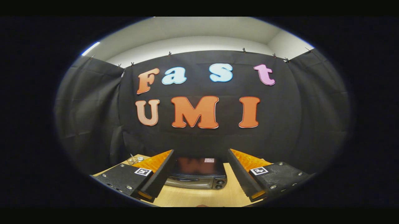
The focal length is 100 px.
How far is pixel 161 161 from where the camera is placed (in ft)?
0.351

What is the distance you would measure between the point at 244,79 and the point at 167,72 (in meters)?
0.669

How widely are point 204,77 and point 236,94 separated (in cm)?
29.3

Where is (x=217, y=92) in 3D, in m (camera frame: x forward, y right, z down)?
(0.740, 0.113, -0.205)

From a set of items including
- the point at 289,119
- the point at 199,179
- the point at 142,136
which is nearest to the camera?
the point at 199,179

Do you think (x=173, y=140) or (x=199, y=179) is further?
(x=173, y=140)

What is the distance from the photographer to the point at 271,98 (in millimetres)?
685

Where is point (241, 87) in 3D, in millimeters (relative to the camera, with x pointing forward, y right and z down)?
(715, 299, -248)

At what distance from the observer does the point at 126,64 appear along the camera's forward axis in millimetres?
1028

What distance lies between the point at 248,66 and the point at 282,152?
3.065 feet

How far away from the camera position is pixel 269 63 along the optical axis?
0.674m

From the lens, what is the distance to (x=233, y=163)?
116 millimetres

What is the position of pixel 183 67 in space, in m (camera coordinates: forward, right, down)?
(0.780, -0.160, -0.477)

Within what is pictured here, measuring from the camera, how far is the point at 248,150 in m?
0.717

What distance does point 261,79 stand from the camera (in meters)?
0.694

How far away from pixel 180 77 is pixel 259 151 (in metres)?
0.970

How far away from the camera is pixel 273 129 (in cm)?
68.6

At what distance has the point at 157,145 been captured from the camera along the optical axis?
826 millimetres

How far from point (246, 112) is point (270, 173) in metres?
0.711

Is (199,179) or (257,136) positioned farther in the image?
(257,136)

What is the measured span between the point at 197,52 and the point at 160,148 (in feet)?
3.436

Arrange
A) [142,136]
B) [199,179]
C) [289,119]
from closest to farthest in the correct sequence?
[199,179], [289,119], [142,136]

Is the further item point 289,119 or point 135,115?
point 135,115
